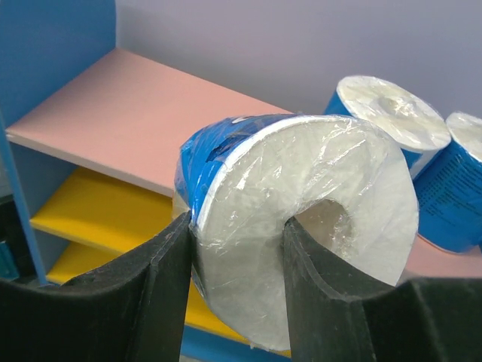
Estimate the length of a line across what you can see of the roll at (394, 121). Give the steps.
Actual span ≈ 10.5 cm
Edge pixels: (339, 82), (437, 153)
Apparent span = sqrt((437 - 339)^2 + (153 - 82)^2) = 121 px
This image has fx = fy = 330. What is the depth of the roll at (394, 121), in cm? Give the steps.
Depth = focal length * actual span / apparent span = 330 * 10.5 / 121 = 28.6 cm
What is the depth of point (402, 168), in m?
0.14
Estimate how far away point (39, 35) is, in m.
0.28
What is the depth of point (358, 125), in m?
0.13
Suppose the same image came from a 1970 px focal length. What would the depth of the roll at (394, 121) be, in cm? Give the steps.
Depth = focal length * actual span / apparent span = 1970 * 10.5 / 121 = 171.0 cm
